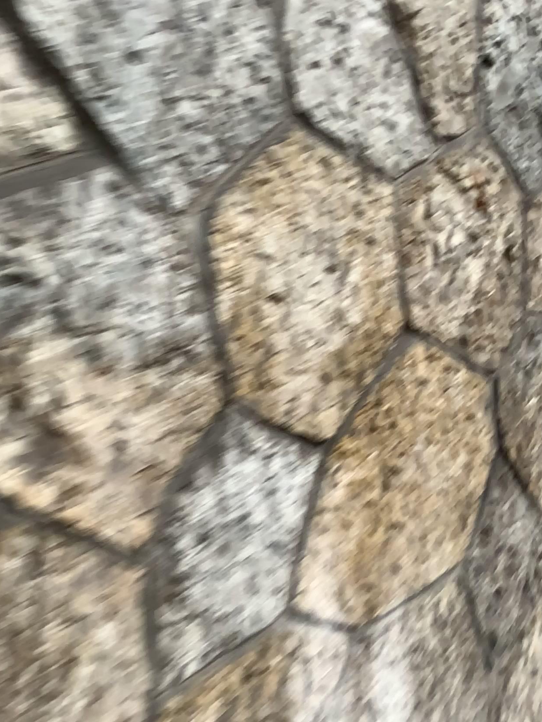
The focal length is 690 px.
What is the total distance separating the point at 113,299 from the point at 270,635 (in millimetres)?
529

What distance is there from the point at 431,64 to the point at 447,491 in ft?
2.41

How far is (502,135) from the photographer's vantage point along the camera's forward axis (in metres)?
1.27

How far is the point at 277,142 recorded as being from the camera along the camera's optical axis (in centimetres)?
91

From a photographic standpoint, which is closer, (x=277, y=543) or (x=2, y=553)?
(x=2, y=553)

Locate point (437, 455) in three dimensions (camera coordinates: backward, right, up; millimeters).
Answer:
(-1218, 294, -167)

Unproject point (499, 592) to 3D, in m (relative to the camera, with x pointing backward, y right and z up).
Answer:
(-1.40, 0.46, -0.47)

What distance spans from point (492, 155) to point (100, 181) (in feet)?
2.62

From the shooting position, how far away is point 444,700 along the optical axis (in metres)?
1.29

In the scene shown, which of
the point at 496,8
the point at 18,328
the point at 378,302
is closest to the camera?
the point at 18,328

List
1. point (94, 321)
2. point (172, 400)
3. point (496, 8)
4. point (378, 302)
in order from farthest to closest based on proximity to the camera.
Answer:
point (496, 8), point (378, 302), point (172, 400), point (94, 321)

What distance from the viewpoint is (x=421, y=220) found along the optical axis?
3.70ft

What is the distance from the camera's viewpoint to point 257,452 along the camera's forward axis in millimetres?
916

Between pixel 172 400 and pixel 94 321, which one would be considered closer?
pixel 94 321

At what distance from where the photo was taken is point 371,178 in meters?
1.04

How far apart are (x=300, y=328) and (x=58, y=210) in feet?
1.22

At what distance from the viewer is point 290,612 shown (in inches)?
39.3

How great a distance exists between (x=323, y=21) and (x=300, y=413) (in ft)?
1.78

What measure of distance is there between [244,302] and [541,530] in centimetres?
97

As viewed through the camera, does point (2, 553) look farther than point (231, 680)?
No

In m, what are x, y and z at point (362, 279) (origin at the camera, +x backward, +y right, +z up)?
(-1.04, 0.14, 0.12)

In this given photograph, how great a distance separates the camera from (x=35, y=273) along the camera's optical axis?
705 mm

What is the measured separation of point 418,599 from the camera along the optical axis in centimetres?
121
